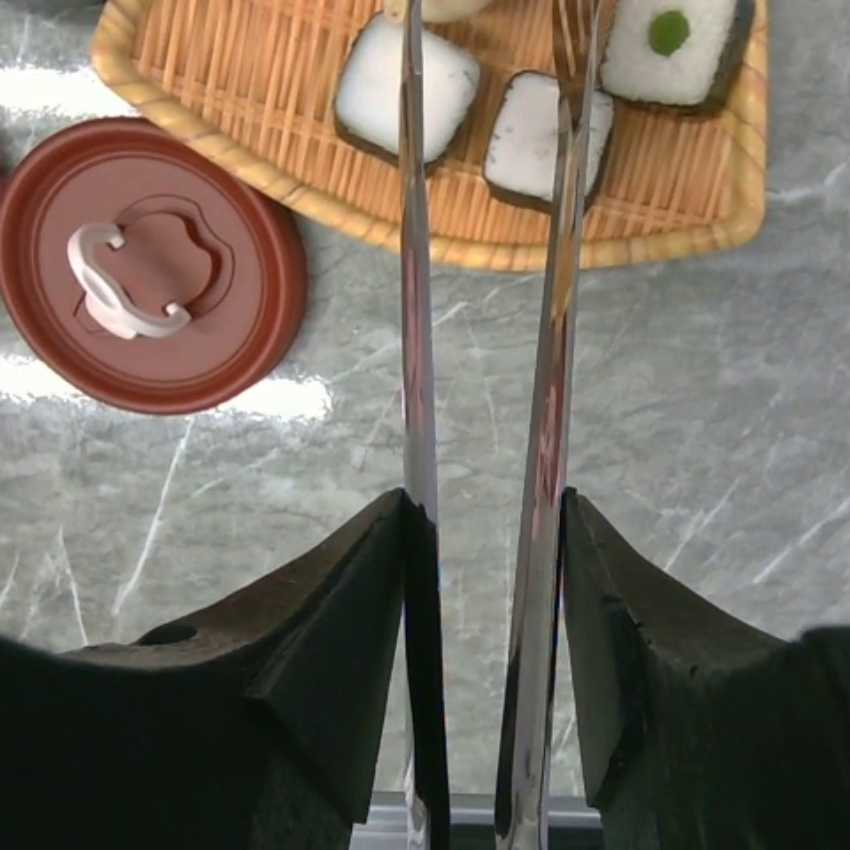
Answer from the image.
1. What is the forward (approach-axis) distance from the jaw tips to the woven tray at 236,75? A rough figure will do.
165 mm
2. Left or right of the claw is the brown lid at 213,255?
left
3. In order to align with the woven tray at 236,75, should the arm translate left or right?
left
